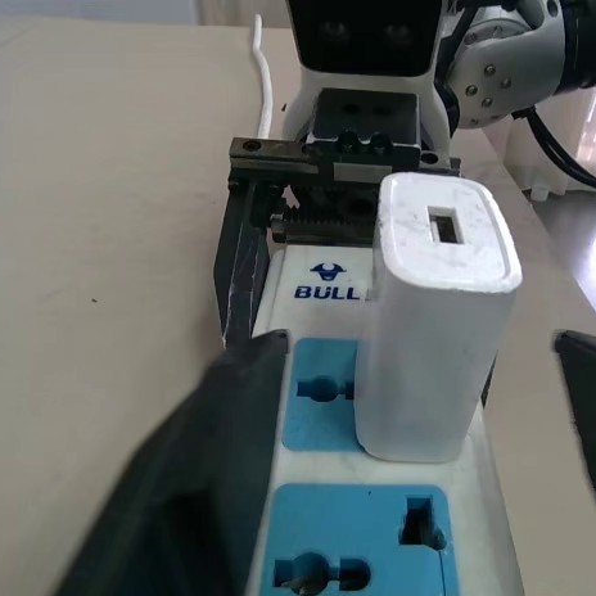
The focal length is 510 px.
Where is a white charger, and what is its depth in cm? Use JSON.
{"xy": [430, 334], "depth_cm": 8.9}
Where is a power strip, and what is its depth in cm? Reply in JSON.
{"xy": [385, 515], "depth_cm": 10.1}
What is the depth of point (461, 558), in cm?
9.7
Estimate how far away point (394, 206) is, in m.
0.104
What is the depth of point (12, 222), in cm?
22.9
